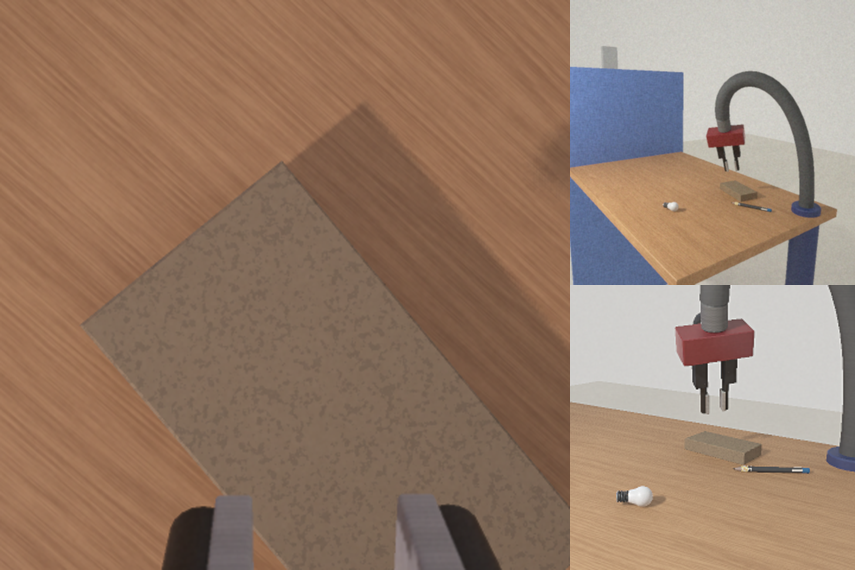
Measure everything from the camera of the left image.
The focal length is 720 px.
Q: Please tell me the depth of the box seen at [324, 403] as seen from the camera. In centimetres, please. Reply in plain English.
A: The box seen at [324, 403] appears at a camera distance of 19.6 centimetres.
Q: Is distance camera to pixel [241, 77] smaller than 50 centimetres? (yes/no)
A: yes
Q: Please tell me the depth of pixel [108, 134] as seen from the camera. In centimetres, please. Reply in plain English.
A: Pixel [108, 134] is at a depth of 21.5 centimetres.
